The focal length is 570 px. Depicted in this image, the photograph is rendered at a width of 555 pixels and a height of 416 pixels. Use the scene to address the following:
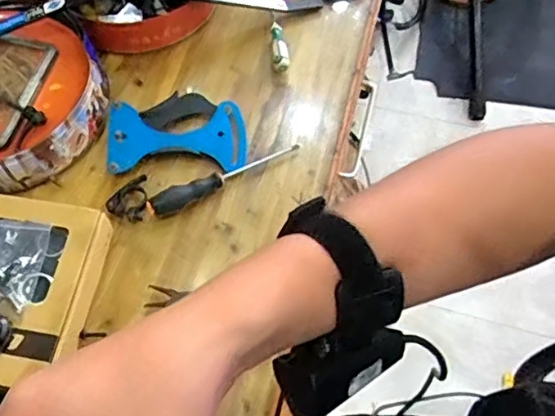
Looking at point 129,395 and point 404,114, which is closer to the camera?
point 129,395

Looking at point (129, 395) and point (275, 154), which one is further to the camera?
point (275, 154)

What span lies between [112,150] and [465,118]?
4.631 ft

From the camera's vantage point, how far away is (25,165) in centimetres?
71.4

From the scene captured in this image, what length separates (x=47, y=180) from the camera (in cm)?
76.2

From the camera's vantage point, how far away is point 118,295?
69.8 cm

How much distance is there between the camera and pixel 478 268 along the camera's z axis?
0.311 meters

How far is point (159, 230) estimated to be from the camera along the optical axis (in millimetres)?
752

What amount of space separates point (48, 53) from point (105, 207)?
0.246 metres

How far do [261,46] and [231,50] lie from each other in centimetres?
5.2

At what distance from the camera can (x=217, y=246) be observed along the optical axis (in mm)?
759

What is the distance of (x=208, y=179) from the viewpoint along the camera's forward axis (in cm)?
75.6

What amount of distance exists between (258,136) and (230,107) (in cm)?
6.0

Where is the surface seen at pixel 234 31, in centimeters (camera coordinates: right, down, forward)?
(-7.1, -28.8, 90.9)

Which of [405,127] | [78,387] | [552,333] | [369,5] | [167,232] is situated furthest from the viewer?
[405,127]

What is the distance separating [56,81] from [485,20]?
1.778 meters

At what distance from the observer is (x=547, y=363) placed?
3.604ft

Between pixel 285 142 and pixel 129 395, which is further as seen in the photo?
pixel 285 142

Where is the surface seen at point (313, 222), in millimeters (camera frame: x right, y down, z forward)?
(16, 7, 273)

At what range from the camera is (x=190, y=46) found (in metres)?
0.885

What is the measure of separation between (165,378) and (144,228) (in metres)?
0.543

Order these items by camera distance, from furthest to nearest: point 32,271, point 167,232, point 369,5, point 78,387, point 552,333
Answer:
point 552,333
point 369,5
point 167,232
point 32,271
point 78,387

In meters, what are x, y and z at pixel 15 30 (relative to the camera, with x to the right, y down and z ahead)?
(-0.385, -0.261, 0.789)
